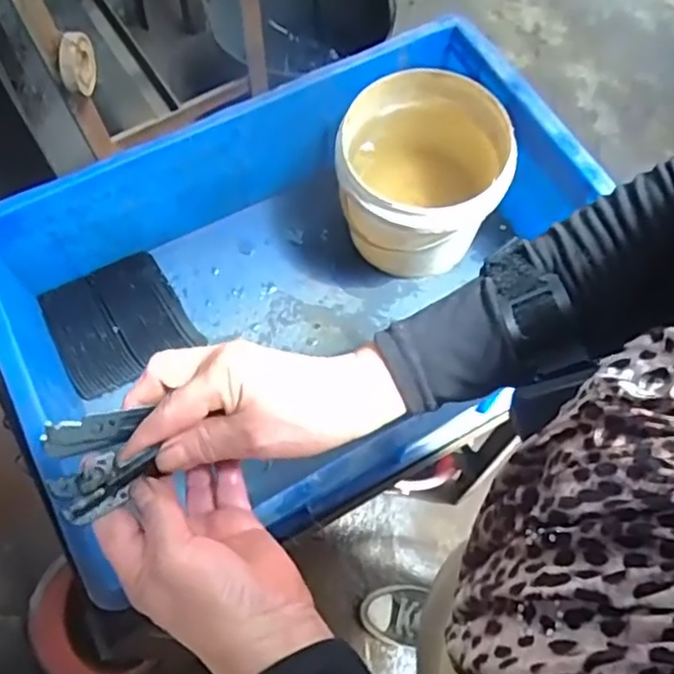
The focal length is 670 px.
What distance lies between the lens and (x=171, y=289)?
690 millimetres

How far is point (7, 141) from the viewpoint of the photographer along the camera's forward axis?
120.6cm

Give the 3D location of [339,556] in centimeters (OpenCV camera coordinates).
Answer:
(0.4, 39.4, 121.2)

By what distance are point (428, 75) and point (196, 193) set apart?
0.249 meters

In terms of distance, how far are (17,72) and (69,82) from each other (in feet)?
2.161

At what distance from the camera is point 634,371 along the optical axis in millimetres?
256

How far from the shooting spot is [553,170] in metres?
0.627

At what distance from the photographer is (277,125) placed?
652mm

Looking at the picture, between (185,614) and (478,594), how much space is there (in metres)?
0.140

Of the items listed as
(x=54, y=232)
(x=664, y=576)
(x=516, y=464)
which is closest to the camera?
(x=664, y=576)

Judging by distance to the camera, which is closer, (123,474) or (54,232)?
(123,474)

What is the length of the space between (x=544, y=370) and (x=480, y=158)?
37.1 centimetres

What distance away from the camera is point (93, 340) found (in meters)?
0.656

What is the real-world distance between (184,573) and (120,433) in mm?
100

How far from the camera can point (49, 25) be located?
920 mm

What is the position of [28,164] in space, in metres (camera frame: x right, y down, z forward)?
(-0.597, -0.334, 1.276)

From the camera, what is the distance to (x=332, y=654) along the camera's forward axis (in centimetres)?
31.7

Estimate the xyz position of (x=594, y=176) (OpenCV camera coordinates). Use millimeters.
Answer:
(226, -141, 592)

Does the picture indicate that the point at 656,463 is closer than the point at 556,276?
Yes

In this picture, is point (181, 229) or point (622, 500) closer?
point (622, 500)

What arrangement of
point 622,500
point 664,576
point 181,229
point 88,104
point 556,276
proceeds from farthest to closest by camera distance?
point 88,104 > point 181,229 > point 556,276 > point 622,500 > point 664,576

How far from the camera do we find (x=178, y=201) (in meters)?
0.649

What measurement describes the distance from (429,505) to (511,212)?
0.695 m
